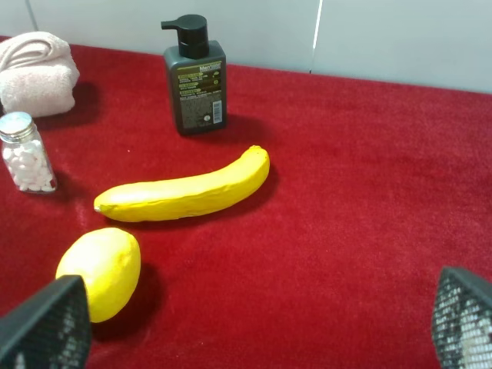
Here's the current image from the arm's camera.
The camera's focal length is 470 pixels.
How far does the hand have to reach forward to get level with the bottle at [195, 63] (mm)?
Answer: 404 mm
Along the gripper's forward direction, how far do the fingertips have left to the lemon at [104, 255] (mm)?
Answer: 229 mm
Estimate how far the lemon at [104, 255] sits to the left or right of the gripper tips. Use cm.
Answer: left 11.0 cm
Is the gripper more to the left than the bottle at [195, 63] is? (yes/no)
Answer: no
